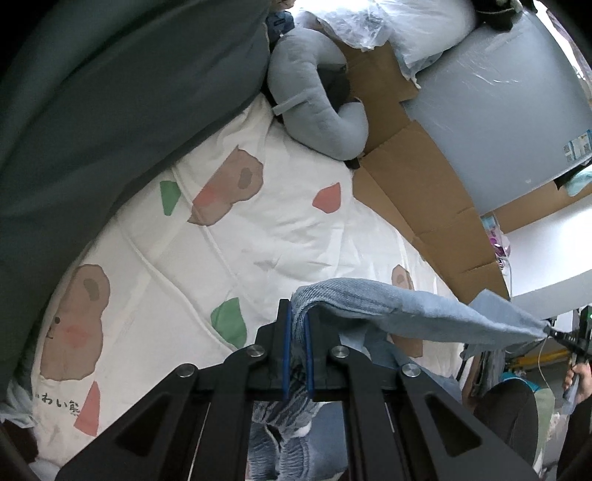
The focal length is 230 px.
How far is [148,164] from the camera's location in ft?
0.690

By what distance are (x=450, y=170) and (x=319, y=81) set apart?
0.432m

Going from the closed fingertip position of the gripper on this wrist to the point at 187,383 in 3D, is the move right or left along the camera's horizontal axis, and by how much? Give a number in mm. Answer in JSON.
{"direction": "left", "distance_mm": 34}

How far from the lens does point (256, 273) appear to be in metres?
0.360

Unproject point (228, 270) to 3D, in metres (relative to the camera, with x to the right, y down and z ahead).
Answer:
(-0.102, 0.032, 0.333)

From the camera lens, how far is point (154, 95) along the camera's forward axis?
5.86 inches

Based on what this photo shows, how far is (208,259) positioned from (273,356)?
0.902 feet

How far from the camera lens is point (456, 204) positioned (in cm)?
54.5

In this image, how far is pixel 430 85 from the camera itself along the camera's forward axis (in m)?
0.372

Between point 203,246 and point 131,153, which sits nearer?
point 131,153

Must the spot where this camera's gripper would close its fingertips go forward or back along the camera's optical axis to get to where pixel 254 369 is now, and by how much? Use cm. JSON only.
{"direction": "back", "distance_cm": 6.1}

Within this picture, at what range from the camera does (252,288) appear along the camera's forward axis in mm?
348

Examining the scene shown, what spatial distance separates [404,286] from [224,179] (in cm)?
51.9

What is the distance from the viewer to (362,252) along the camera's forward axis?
20.42 inches

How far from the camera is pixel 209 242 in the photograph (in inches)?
12.84

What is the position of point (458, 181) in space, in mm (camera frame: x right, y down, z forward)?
(456, -190, 496)

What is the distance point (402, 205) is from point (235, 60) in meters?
0.605

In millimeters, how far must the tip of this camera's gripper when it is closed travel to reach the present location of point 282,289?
258

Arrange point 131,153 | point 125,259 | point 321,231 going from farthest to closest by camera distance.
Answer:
point 321,231
point 125,259
point 131,153

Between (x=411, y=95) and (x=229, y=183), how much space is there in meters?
0.464

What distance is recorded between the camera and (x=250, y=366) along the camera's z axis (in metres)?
0.069

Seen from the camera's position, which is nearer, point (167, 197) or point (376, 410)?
point (376, 410)

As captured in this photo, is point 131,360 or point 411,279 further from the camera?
point 411,279

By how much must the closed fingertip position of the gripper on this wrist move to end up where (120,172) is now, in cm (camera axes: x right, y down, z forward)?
(-18.2, -11.5, 4.4)

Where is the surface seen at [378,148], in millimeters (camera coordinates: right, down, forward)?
(224, -276, 549)

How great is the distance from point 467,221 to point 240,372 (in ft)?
2.468

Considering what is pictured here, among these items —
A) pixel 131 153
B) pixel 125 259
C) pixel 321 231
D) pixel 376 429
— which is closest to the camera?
pixel 376 429
